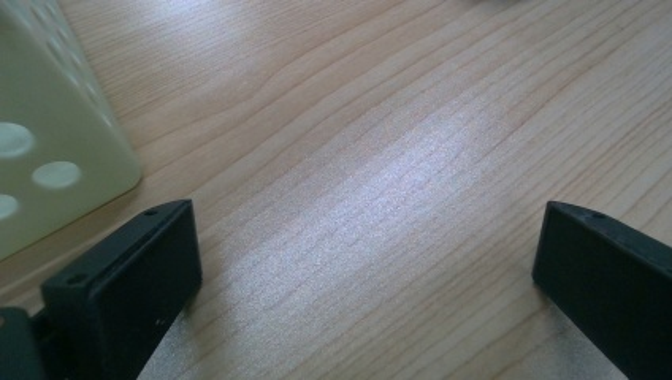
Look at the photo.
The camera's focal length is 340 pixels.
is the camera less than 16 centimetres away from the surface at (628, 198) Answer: Yes
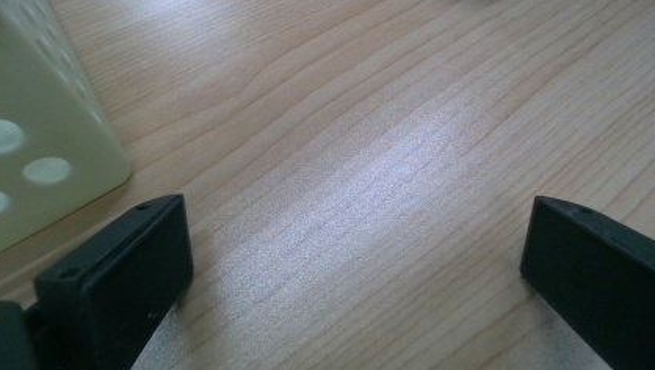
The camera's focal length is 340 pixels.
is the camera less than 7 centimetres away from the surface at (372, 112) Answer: No
